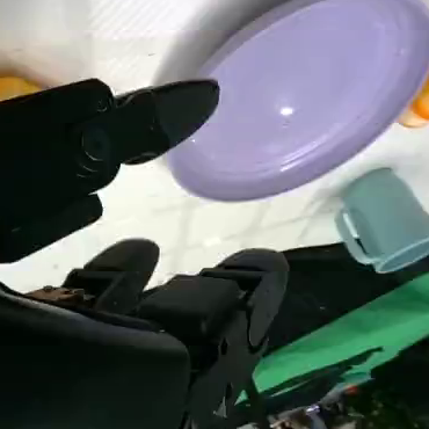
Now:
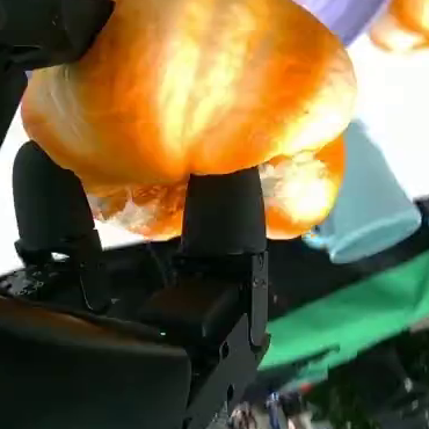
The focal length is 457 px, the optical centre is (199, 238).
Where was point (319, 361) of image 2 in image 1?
[361, 363]
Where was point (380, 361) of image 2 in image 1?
[421, 362]
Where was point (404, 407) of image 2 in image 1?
out of view
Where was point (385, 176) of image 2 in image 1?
[414, 208]
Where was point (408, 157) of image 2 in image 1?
out of view
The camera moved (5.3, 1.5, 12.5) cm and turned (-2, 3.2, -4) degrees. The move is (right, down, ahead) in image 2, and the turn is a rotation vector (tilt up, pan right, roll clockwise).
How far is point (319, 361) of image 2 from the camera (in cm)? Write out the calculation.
Same point in image 1: (361, 363)
Lens distortion: small
Corrected for the turn = (361, 363) rotated by (2, -3.2, 4) degrees = (323, 354)
Disparity in y = 354 - 361 = -7 px, too small to triangulate
Estimated depth ~ 109.2 cm
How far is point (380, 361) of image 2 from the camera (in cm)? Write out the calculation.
Same point in image 1: (421, 362)
Lens distortion: small
Corrected for the turn = (421, 362) rotated by (2, -3.2, 4) degrees = (380, 356)
Disparity in y = 356 - 361 = -5 px, too small to triangulate
Estimated depth ~ 201.2 cm
